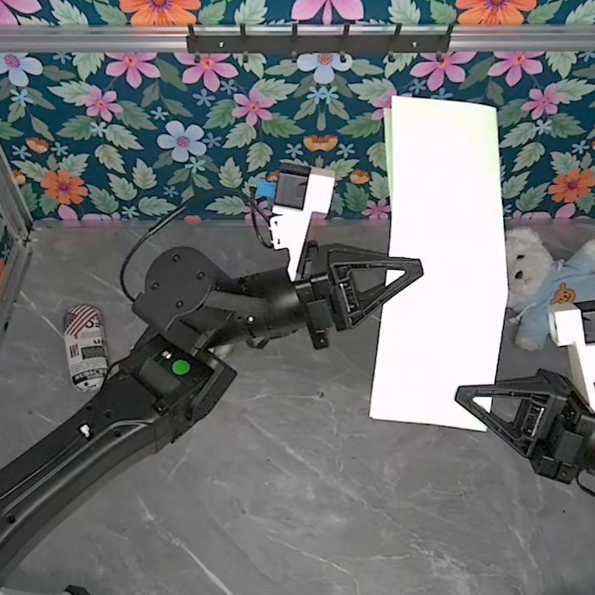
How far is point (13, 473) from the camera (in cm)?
45.3
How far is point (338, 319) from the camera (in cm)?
52.4
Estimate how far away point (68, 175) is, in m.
1.181
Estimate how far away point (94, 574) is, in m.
0.827
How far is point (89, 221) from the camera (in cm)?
127.2
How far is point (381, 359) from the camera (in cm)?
55.1
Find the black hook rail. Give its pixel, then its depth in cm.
(244, 43), 94.1 cm
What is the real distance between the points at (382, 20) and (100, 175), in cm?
58.2
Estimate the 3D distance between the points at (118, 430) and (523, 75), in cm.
87.3
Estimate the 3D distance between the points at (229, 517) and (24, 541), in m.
0.468
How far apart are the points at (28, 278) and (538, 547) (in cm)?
96.2
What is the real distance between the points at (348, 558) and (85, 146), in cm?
81.1
